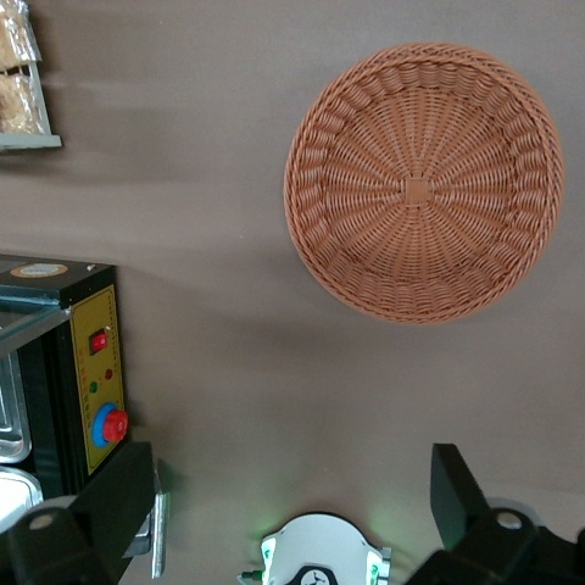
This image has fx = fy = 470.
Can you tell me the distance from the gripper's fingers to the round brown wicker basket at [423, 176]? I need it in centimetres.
43.3 cm
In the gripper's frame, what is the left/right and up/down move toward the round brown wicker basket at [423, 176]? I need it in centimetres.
11.9 cm right, 12.7 cm up
